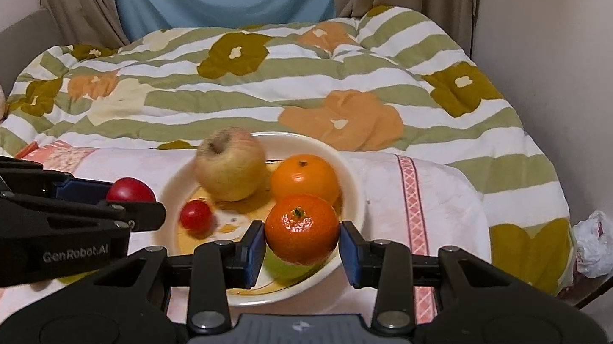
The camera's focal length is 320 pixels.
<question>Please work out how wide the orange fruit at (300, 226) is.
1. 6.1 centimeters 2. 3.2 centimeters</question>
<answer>2.</answer>
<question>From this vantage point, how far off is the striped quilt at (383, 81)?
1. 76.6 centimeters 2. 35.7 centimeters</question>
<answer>1.</answer>
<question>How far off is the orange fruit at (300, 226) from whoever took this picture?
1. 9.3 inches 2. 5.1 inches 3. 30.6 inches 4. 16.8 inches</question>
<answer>2.</answer>
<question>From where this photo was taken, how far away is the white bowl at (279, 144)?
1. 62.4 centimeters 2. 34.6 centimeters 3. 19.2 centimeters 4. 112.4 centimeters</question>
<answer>2.</answer>
